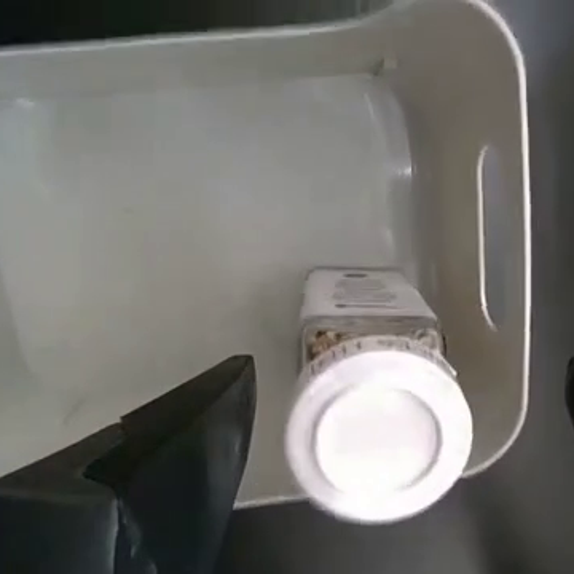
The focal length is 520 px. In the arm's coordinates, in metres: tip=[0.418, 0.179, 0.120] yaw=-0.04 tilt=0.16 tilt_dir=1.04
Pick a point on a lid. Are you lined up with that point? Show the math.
Lid: at (380, 431)
Going straight down, the gripper lands at: (410, 372)
Gap right in the picture ≈ -0.006 m
Gap up in the picture ≈ -0.013 m
Picture right, in the arm's axes = (cos(yaw), sin(yaw)) = (cos(-0.04), sin(-0.04)) = (0.999, -0.040)
Picture up, in the arm's axes = (-sin(yaw), cos(yaw)) = (0.040, 0.999)
Move = gap right × picture right + gap up × picture up = -0.006 × (0.999, -0.040) + (-0.013) × (0.040, 0.999) = (-0.007, -0.013) m
Target = tip + move = (0.418, 0.179) + (-0.007, -0.013) = (0.411, 0.166) m
Length of the move = √((-0.007)² + (-0.013)²) = 0.015 m
Lined up (within 0.02 m)? 0.015 < 0.02, so yes
